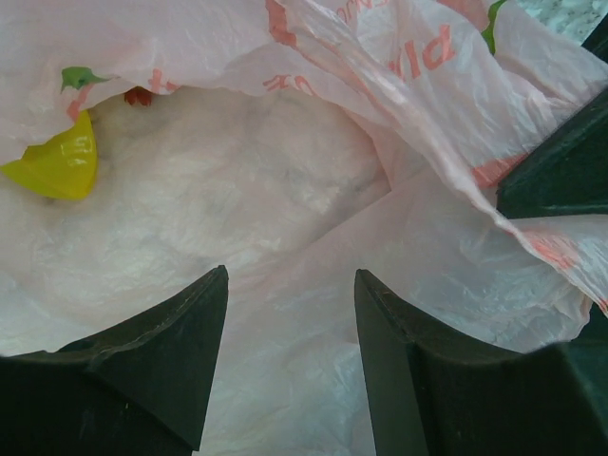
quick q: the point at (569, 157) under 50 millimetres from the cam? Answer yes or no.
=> no
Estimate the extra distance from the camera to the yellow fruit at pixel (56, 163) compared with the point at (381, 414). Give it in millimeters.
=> It's 97 millimetres deeper.
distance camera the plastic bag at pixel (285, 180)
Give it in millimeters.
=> The camera is 262 millimetres from the plastic bag at pixel (285, 180).
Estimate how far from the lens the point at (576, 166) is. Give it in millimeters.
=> It's 115 millimetres away.
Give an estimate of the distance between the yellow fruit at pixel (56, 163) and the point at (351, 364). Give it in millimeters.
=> roughly 216 millimetres
